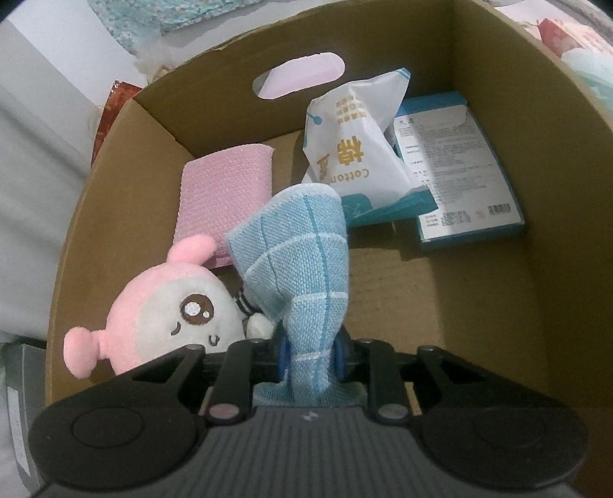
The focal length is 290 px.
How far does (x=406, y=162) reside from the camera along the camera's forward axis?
179mm

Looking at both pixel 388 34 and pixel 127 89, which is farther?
pixel 127 89

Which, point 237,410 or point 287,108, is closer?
point 237,410

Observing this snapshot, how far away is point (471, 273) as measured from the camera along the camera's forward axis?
0.528 feet

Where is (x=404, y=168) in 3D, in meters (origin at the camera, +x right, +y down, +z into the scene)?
(0.056, -0.054, 0.155)

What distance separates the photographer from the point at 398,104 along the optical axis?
173mm

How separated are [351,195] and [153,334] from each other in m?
0.134

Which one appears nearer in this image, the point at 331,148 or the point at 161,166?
the point at 331,148

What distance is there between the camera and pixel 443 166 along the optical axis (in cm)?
17.0

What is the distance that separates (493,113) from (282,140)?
18.6 centimetres

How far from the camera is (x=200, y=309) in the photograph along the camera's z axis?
0.141 metres

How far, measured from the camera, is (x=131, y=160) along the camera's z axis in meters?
0.189

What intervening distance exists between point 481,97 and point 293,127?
0.170 m

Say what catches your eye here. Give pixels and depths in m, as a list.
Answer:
- cardboard box (115,215): 0.170 m
- pink sponge (226,192): 0.214 m
- pink-and-white plush toy (172,307): 0.133 m
- light-blue checked cloth (303,268): 0.119 m
- flat teal-edged packet (464,169): 0.165 m
- white cotton-tissue pack (356,153): 0.162 m

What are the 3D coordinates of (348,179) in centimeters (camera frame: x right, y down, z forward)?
(2.3, -4.9, 16.6)

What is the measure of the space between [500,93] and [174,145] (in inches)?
10.80

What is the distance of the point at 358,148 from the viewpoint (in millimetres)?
162

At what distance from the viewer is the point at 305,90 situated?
215 mm
